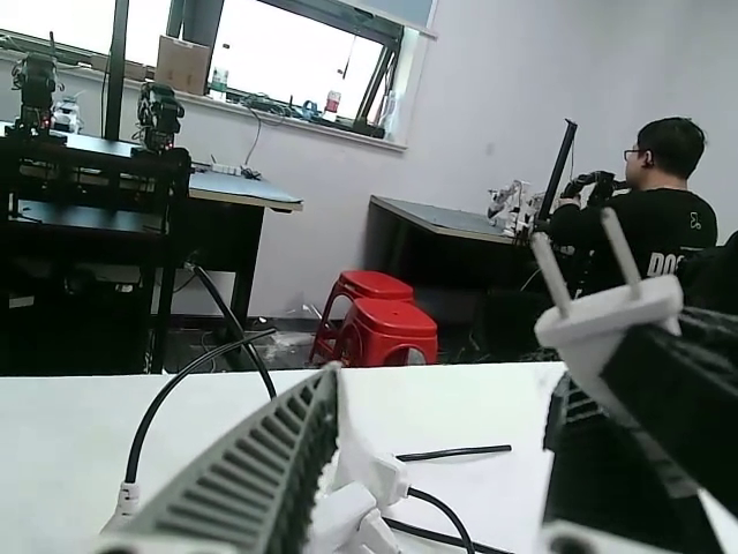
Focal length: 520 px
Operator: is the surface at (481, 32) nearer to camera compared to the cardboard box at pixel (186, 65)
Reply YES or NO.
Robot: NO
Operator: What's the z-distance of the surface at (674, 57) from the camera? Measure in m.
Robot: Somewhere near 1.887 meters.
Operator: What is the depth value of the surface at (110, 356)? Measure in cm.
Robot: The camera is 106.9 centimeters from the surface at (110, 356).
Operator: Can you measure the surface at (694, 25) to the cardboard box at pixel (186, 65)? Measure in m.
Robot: 1.774 meters
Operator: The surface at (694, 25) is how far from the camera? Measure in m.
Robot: 1.870 meters, roughly.
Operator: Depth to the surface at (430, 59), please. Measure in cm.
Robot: Around 156.7 centimeters.
